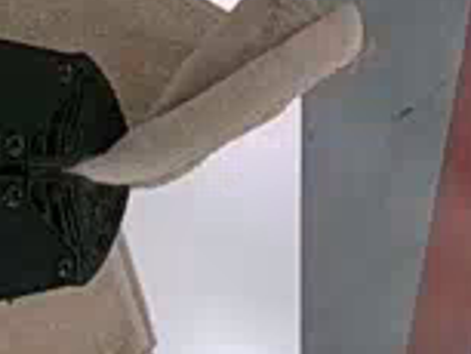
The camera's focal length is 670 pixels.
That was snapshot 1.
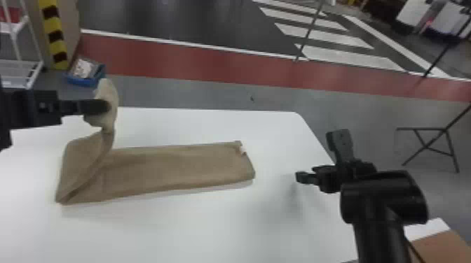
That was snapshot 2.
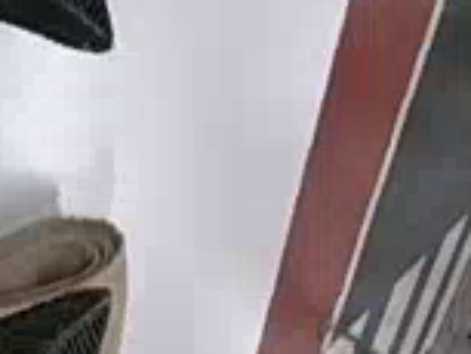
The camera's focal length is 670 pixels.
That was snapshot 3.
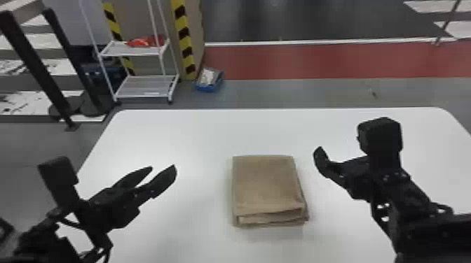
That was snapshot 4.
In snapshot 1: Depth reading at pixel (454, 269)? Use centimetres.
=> ~327 centimetres
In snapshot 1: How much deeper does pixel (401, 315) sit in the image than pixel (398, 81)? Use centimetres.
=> ~99 centimetres
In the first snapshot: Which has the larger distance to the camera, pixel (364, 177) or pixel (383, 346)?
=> pixel (383, 346)
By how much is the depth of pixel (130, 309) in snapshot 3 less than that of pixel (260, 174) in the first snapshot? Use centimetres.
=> 8 centimetres
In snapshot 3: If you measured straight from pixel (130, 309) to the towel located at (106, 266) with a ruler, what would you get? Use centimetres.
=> ~14 centimetres
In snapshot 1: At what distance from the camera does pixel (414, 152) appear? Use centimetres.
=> ~244 centimetres
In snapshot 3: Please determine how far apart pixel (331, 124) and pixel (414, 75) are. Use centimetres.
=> ~72 centimetres
